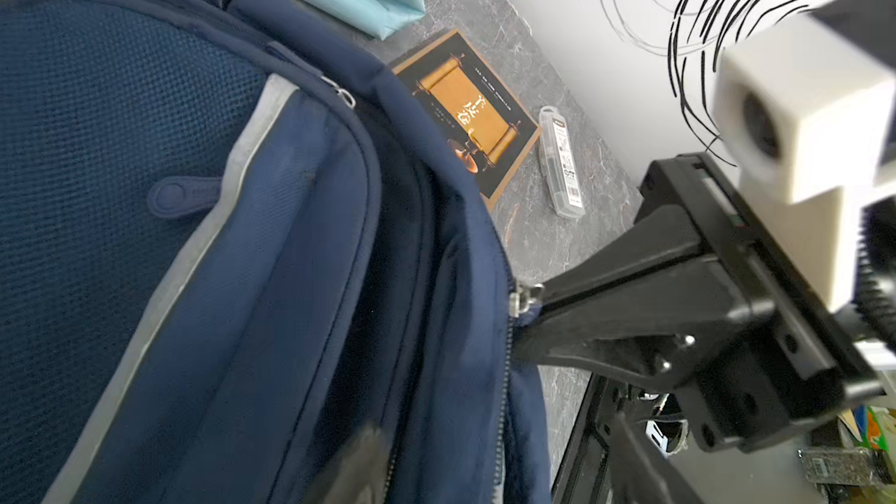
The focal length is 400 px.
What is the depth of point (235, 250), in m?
0.131
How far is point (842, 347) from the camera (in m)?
0.122
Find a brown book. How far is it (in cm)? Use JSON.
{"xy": [478, 113], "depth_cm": 41.8}
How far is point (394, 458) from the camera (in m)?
0.121
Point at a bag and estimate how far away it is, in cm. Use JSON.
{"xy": [221, 283], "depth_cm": 12.7}
